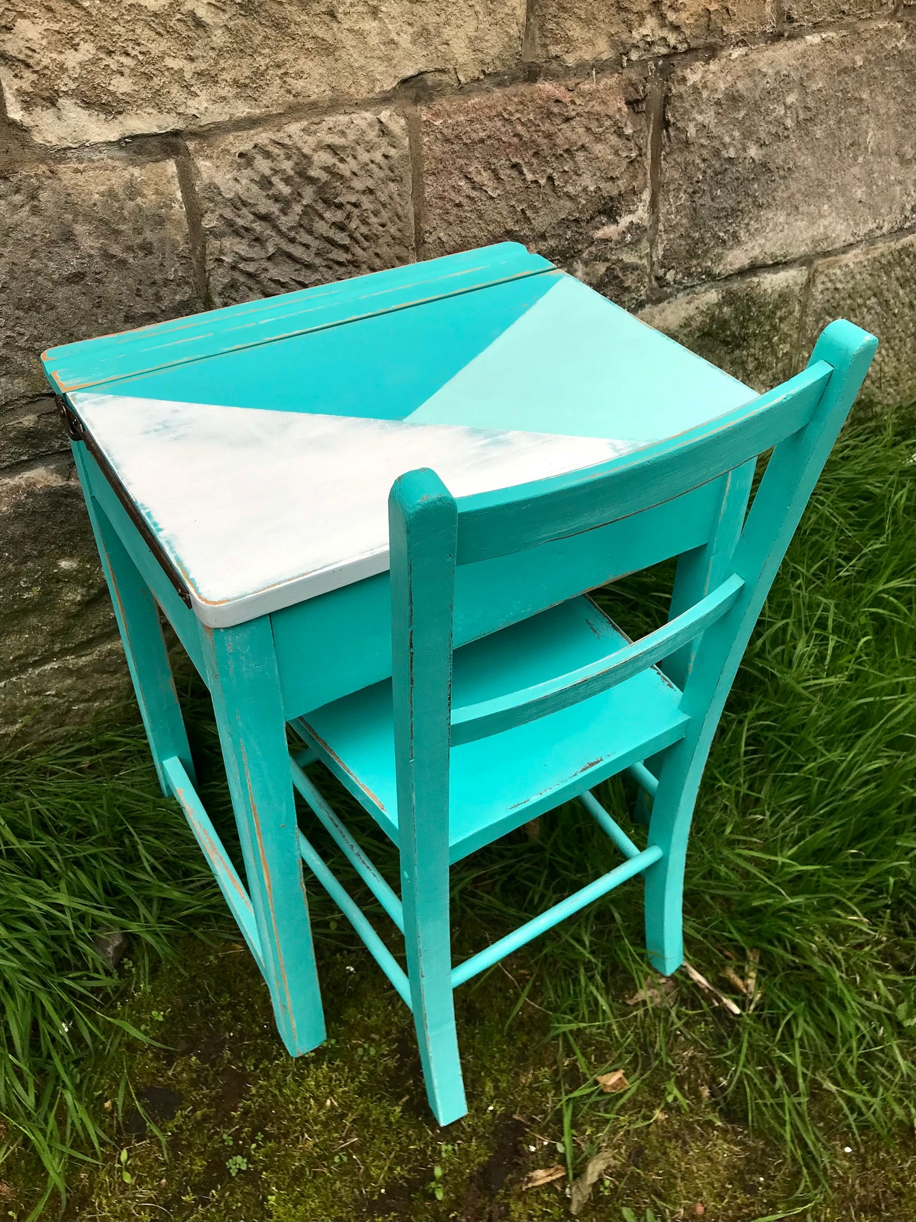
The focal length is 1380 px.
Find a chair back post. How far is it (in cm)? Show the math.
Position in the image: (428, 763)
Endpoints: (418, 474), (442, 1120)
Span in the image = √((442 - 418)² + (1120 - 474)²) = 646 px
Physical span ≈ 58.6 cm
Distance from the camera = focal length · physical span / span in the image = 1380 · 58.6 / 646 = 125.2 cm
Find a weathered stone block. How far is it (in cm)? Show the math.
Position in the image: (545, 177)
Endpoints: (423, 143), (648, 207)
Span in the image = √((648 - 423)² + (207 - 143)²) = 234 px
Physical span ≈ 34.6 cm
Distance from the camera = focal length · physical span / span in the image = 1380 · 34.6 / 234 = 204.1 cm
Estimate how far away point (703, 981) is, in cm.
192.3
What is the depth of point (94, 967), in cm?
189.8
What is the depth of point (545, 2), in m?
1.898
